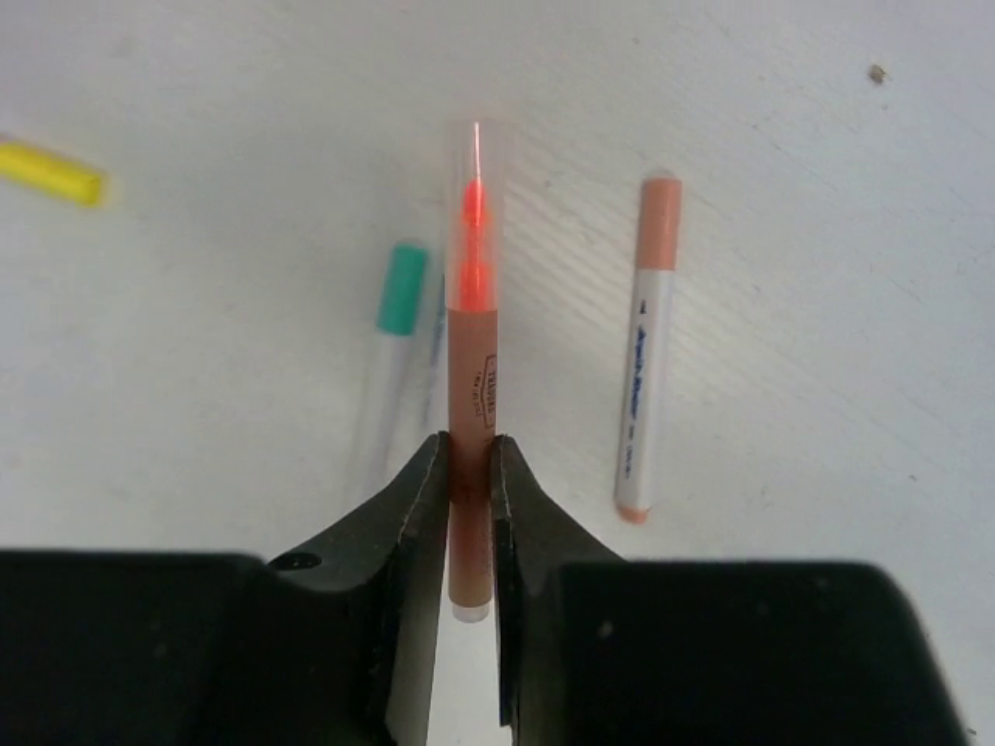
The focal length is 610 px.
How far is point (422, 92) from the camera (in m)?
0.202
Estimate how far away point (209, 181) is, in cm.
20.5
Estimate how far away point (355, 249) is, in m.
0.211
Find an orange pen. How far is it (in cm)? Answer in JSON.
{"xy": [474, 591], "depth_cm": 14.9}
